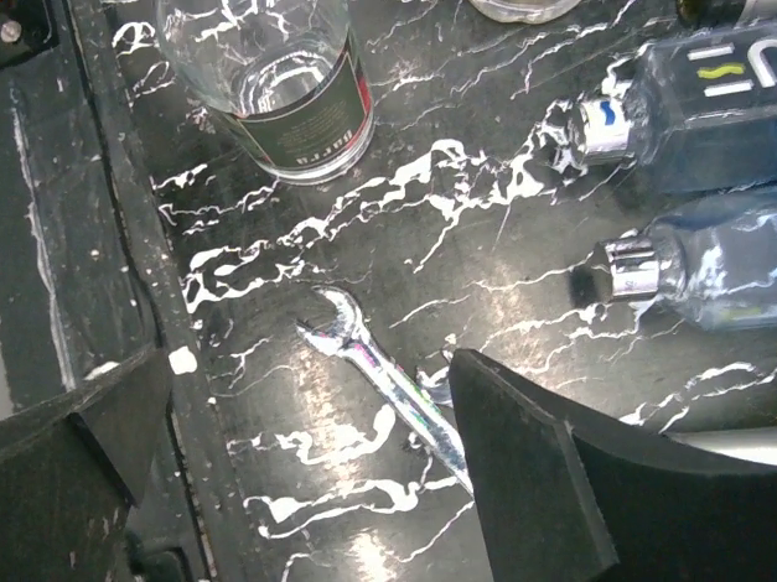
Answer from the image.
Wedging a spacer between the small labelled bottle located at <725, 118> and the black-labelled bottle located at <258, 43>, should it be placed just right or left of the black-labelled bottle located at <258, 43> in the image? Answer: right
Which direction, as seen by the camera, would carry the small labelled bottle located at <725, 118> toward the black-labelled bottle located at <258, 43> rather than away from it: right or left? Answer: left
